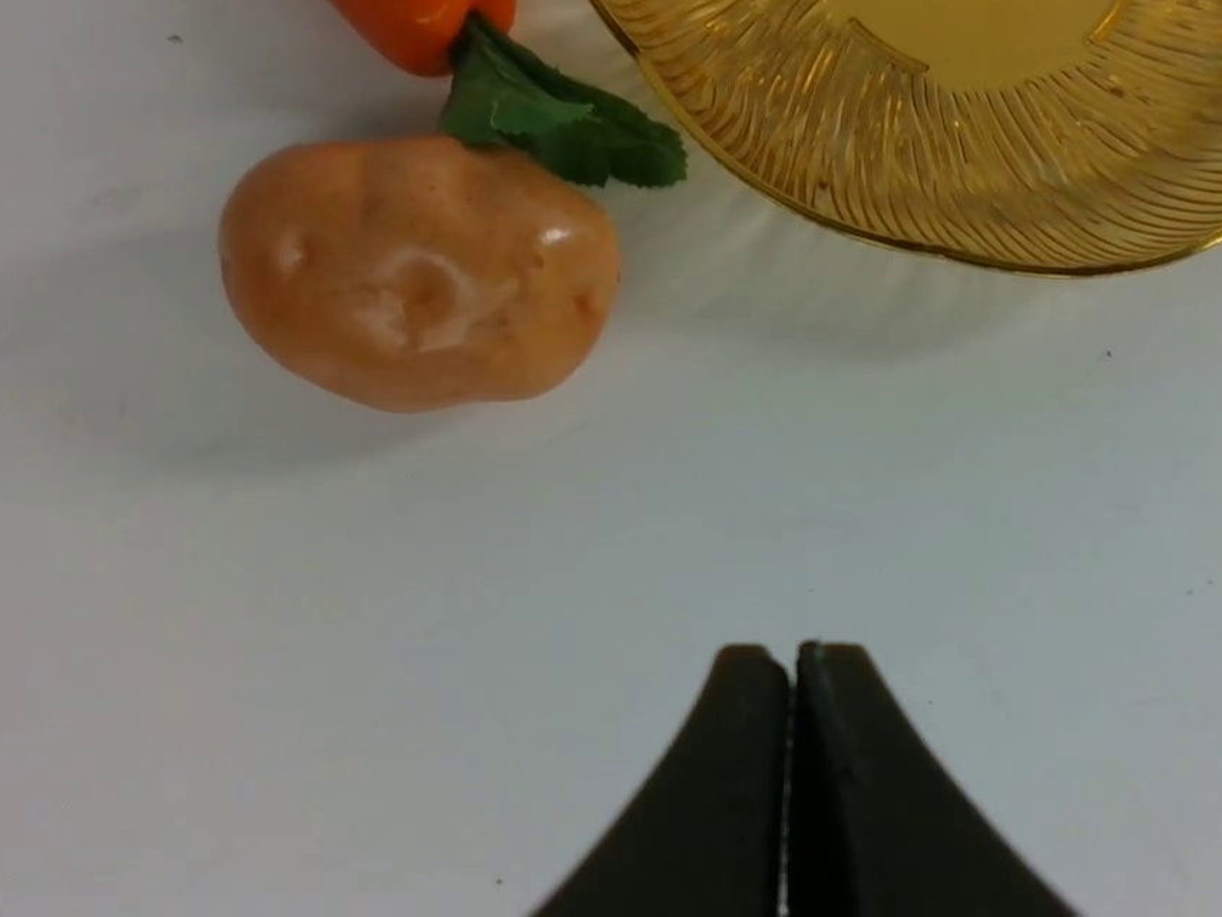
If the robot picked up the amber plate at (1029, 76), it would carry it to the potato at (419, 260) by moving it to the left in the frame.
Considering only the image's vertical axis, the way the potato at (419, 260) lies from the amber plate at (1029, 76) is down.
